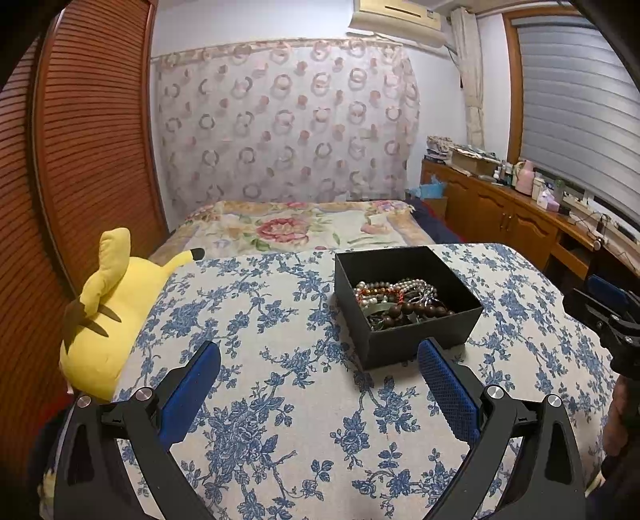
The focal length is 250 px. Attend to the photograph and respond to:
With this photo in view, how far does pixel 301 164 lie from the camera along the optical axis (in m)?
1.944

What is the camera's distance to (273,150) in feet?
6.052

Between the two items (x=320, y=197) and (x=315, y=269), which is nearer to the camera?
(x=315, y=269)

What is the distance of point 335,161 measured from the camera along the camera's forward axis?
77.45 inches

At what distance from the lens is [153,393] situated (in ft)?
0.201

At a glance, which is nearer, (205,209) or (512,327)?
(512,327)

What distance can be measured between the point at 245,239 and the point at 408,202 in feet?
3.443

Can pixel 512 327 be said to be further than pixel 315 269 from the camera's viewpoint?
No

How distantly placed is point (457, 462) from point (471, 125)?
2355mm

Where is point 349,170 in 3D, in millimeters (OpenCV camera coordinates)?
(264, -896, 2027)

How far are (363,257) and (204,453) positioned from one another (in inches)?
10.59

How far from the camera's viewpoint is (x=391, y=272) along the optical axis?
314 mm

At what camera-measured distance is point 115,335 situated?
1.182ft

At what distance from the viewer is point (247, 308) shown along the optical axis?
0.967 feet

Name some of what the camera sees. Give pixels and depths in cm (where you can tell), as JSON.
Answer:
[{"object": "yellow plush toy", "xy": [116, 304], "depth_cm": 41.1}, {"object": "blue-flowered table", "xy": [280, 360], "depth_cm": 23.2}, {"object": "floral blanket", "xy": [300, 228], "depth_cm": 117.6}, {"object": "black open box", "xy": [424, 336]}, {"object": "wooden slatted wardrobe", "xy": [80, 160]}]

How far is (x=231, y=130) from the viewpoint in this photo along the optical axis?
1.684 m

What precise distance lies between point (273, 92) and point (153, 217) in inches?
54.37

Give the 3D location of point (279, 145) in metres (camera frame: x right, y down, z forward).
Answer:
(-0.330, -1.049, 1.830)
